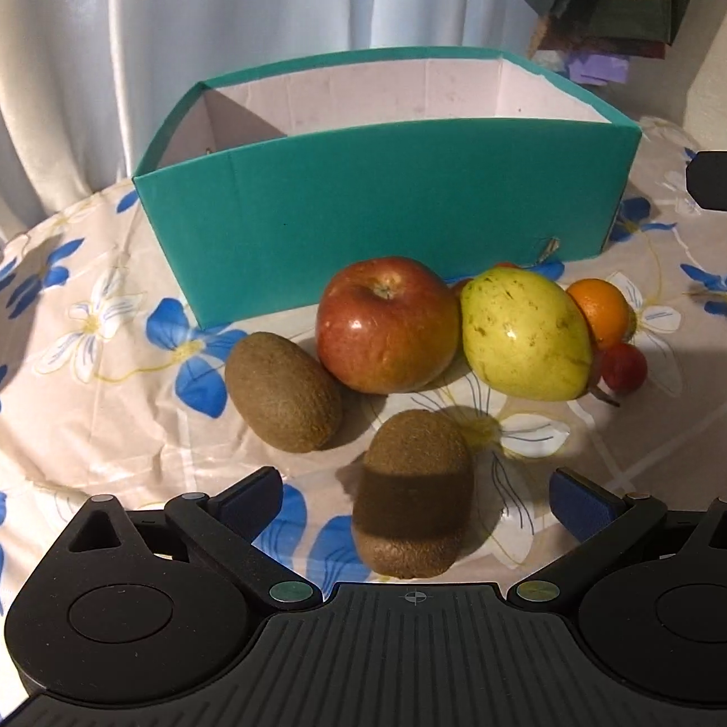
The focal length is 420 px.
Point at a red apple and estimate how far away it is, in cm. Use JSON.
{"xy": [388, 325], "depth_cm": 17.1}
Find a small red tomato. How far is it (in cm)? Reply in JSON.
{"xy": [624, 367], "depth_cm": 20.1}
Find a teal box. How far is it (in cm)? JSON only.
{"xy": [391, 223], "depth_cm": 21.3}
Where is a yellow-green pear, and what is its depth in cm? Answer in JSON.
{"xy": [525, 335], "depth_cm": 17.1}
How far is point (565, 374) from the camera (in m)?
0.18
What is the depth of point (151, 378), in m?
0.21
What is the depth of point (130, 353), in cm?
22.3
